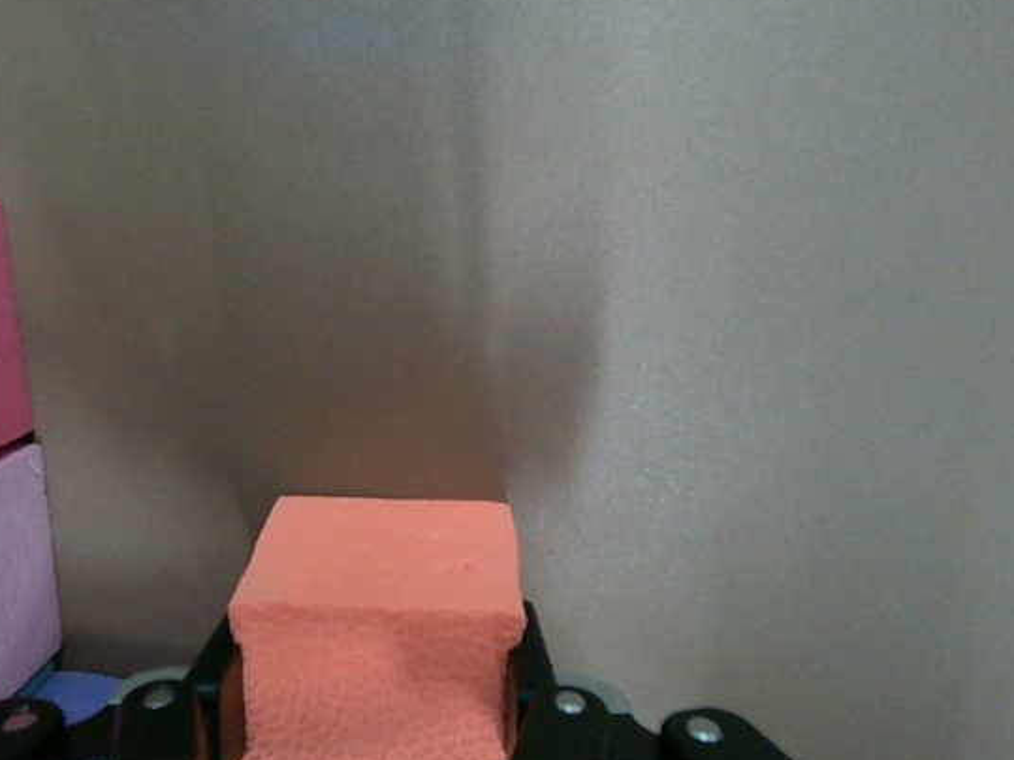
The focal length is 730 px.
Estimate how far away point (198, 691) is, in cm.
12.0
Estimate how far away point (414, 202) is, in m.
0.171
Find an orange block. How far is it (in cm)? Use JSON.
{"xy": [379, 608], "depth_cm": 13.0}
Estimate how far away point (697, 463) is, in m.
0.180
